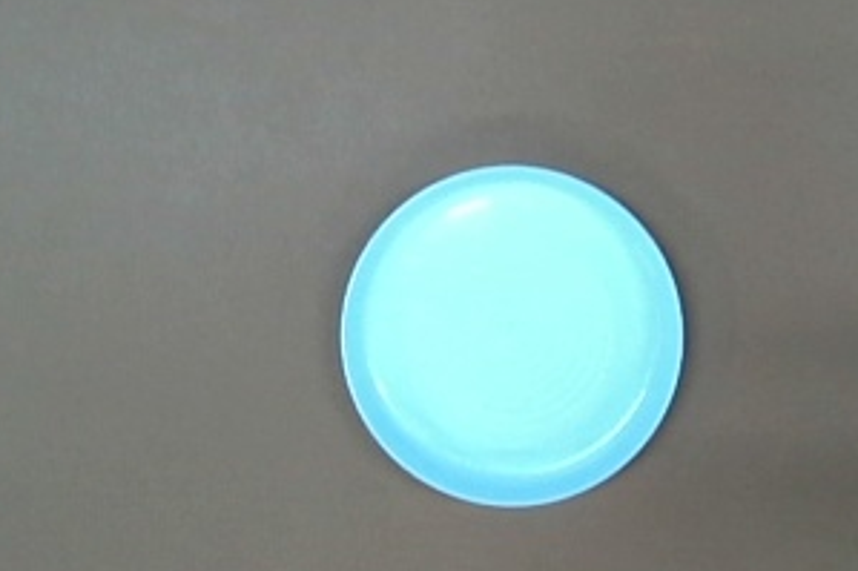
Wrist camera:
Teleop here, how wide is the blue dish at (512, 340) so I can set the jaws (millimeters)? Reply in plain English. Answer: Edge to edge, the blue dish at (512, 340) spans 188 millimetres.
